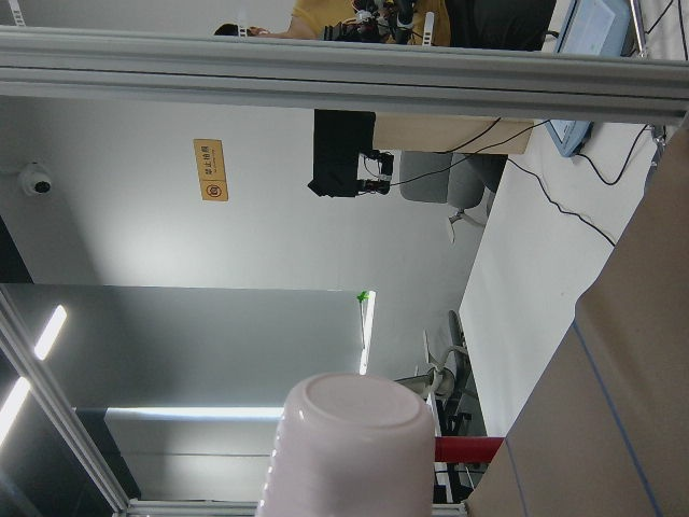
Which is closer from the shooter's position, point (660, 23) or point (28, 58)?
point (28, 58)

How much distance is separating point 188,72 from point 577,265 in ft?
2.746

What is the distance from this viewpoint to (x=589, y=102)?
52.0 centimetres

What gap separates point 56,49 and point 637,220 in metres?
0.692

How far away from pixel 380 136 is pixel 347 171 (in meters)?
0.129

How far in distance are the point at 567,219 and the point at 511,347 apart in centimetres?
42.6

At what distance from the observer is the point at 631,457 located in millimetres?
654

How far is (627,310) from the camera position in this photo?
671 mm

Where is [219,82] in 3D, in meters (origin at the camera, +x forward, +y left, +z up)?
(0.478, 0.122, 0.168)

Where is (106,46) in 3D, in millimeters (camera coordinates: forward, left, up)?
(458, 221, 194)

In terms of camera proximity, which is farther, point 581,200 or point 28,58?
point 581,200

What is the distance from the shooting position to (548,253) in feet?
3.725

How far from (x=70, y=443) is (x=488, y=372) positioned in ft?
3.626

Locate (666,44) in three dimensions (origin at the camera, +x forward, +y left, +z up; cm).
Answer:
(75.1, -48.7, 32.2)

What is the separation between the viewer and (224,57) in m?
0.468

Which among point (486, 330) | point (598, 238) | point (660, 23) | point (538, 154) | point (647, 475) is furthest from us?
point (486, 330)

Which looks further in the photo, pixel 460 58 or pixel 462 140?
pixel 462 140

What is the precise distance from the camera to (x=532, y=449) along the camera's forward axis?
95.5 centimetres

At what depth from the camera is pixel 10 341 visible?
79.3 centimetres

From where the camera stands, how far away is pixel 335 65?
0.483 m

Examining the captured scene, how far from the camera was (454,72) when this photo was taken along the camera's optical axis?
49.6 cm

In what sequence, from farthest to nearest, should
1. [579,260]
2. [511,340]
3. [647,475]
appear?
1. [511,340]
2. [579,260]
3. [647,475]

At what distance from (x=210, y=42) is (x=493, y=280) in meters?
1.195
